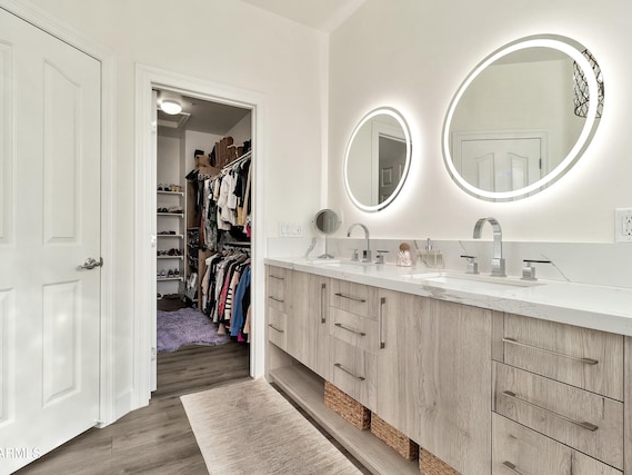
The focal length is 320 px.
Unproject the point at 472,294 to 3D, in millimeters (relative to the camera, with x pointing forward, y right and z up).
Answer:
(1040, 505, -183)

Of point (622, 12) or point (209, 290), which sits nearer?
point (622, 12)

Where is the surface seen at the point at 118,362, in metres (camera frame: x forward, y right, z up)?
(1.98, -1.21, -0.76)

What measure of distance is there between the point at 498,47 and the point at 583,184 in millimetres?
811

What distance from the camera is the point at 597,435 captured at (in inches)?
30.4

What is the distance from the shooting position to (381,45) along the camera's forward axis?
2.32 metres

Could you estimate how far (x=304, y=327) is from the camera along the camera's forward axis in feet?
6.51

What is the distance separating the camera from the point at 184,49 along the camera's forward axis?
225 centimetres

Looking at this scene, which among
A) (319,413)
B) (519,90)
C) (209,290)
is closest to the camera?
(519,90)

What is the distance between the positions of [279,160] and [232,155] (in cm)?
186

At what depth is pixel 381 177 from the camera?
233cm

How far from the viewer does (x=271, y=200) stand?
8.44 ft

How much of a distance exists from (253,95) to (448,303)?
6.97ft

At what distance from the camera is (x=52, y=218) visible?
1.64 metres

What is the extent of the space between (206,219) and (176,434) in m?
3.02

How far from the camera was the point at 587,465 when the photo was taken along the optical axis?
2.59 feet

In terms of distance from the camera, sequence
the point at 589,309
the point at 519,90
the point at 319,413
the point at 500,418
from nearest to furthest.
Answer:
the point at 589,309, the point at 500,418, the point at 519,90, the point at 319,413

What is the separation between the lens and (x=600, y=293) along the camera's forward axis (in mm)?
1077

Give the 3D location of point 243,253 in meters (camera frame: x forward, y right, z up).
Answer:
(3.77, -0.84, -0.18)

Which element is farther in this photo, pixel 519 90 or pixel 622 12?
pixel 519 90

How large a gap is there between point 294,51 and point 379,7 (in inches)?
30.0

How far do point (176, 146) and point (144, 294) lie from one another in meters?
4.28

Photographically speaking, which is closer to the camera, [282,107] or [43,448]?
[43,448]
